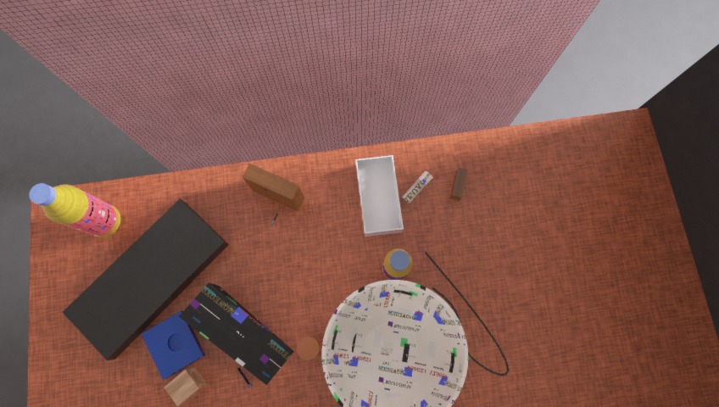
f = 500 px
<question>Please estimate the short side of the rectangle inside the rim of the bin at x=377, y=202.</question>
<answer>around 0.061 m</answer>
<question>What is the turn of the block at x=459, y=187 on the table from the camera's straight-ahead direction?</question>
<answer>around 15 degrees</answer>
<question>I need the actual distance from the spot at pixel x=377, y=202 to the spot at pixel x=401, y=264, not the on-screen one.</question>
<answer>around 0.160 m</answer>
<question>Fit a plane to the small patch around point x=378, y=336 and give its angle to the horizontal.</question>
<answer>around 0 degrees</answer>
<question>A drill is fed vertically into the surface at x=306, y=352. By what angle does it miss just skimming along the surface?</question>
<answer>around 90 degrees</answer>
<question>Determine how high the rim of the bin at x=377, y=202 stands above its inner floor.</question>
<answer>around 0.029 m</answer>
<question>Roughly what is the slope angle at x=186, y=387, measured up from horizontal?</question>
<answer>around 0 degrees</answer>
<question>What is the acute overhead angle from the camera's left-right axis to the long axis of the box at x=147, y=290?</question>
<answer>around 47 degrees</answer>
